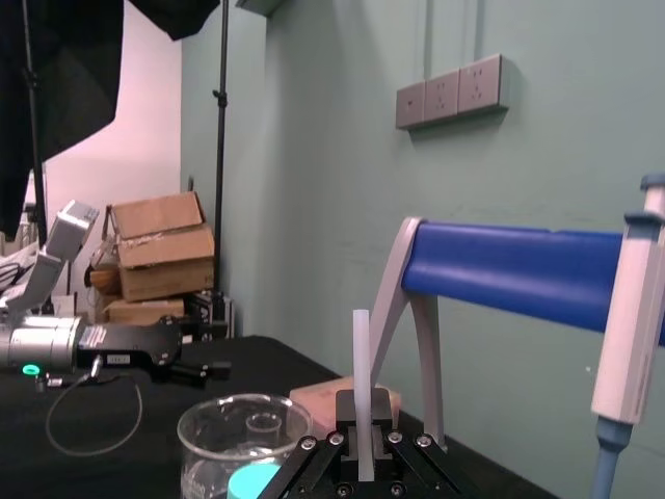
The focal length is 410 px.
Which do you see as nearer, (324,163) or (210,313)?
(324,163)

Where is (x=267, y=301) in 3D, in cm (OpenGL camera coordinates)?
(-26.8, -17.8, -159.1)

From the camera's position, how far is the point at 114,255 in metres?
1.908

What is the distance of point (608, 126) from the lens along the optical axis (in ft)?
2.001

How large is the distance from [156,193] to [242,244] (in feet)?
3.467

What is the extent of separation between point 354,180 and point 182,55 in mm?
1986

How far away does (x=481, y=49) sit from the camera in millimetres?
787

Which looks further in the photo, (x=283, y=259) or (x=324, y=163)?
(x=283, y=259)

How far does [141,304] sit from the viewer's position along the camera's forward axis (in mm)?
1781

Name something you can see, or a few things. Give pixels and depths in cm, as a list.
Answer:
- stirring rod (361, 363): 16.5 cm
- dark drape (52, 73): 112.5 cm

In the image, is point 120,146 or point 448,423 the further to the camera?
point 120,146

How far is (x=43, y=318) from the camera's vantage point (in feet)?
1.315

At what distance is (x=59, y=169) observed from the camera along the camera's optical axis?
2.219 m

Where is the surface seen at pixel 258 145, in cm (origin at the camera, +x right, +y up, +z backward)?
(-31.4, 44.4, -163.4)

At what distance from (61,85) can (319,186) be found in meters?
0.775

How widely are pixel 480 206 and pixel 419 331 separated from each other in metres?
0.436

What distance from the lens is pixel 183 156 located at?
2.537 meters

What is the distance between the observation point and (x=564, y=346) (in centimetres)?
66.6
